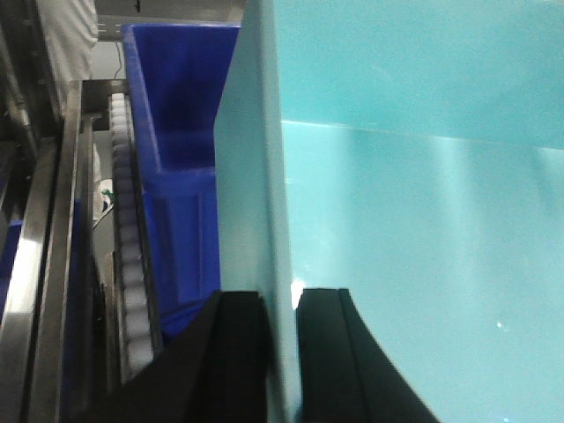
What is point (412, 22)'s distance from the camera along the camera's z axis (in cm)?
23.5

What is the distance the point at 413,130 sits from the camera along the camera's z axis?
10.55 inches

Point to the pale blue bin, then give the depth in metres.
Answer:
[423, 248], 0.235 metres

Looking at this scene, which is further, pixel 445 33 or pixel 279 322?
pixel 445 33

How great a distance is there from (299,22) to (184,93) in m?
0.64

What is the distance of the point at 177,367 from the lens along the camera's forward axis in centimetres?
7.9

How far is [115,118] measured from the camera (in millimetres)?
789

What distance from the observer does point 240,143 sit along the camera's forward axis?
16.8 cm

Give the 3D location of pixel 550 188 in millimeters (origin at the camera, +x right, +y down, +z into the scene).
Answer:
(177, -3, 278)

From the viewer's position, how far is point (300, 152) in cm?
25.1

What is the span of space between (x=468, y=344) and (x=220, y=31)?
0.69 meters

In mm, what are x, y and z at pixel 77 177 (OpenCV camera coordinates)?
(-286, -21, 643)

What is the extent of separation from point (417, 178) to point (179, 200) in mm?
203

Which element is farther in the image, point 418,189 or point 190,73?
point 190,73

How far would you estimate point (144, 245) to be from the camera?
0.53 meters

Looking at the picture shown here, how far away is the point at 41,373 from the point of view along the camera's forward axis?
37.7 cm

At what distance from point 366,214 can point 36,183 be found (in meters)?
0.54

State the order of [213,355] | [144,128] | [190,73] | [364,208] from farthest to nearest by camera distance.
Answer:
[190,73] > [144,128] > [364,208] > [213,355]
